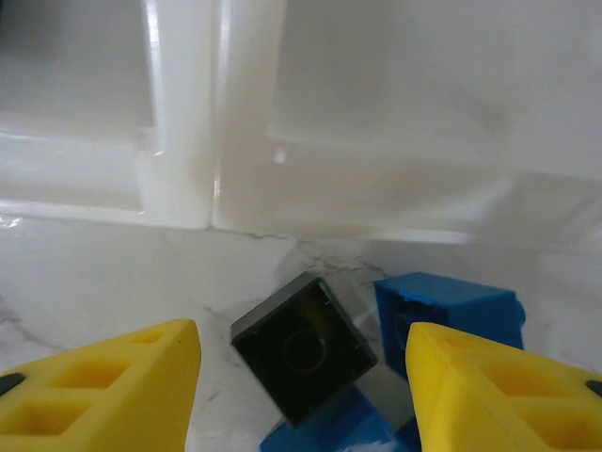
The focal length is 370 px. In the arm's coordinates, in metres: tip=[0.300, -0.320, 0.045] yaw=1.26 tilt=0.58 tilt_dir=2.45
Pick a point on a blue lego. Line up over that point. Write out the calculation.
Blue lego: pixel (348, 424)
Where the gripper would land: (295, 329)
Gap right in the picture ~ 0.015 m
Gap up in the picture ~ -0.027 m
Picture right, in the arm's axes = (cos(yaw), sin(yaw)) = (cos(1.26), sin(1.26)) = (0.306, 0.952)
Picture up, in the arm's axes = (-sin(yaw), cos(yaw)) = (-0.952, 0.306)
Move = gap right * picture right + gap up * picture up = 0.015 * (0.306, 0.952) + (-0.027) * (-0.952, 0.306) = (0.030, 0.006) m
Goal = tip + move = (0.300, -0.320) + (0.030, 0.006) = (0.330, -0.314) m
Length of the move = sqrt(0.030**2 + 0.006**2) = 0.031 m
Lined up before the move (within 0.02 m)? 0.031 >= 0.02, so no
